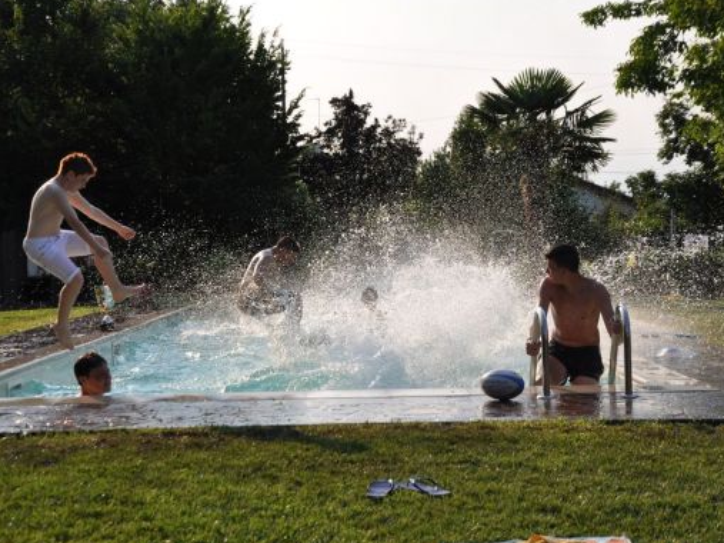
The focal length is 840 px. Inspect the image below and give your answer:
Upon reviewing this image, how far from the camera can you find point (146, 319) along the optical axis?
47.6ft

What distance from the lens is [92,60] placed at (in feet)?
89.5

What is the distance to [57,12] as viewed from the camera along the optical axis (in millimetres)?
28503

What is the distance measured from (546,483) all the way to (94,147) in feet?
83.5

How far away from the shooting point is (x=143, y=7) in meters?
26.9

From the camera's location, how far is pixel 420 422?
5.32 meters

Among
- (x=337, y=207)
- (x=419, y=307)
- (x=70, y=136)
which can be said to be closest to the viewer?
(x=419, y=307)

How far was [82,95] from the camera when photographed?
27.7m

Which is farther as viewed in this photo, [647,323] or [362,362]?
[647,323]

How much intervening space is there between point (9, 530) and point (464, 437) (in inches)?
97.7

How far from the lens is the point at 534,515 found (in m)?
3.65

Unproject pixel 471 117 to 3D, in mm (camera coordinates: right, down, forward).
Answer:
(3033, -4232, 23240)

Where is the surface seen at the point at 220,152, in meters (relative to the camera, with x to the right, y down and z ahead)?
(-4.42, -3.73, 26.55)

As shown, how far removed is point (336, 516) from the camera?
3.68 m

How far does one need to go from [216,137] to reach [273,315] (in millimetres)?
15502

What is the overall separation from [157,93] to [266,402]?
21.9 metres

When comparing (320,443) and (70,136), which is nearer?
(320,443)

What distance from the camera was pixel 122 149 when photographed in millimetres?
27266

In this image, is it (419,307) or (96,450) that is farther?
(419,307)

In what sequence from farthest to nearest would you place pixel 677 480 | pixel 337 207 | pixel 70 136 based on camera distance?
1. pixel 337 207
2. pixel 70 136
3. pixel 677 480

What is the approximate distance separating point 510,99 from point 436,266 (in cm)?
637

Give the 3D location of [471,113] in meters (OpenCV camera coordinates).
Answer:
(3.01, -4.32, 23.07)

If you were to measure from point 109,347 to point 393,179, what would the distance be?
2230cm
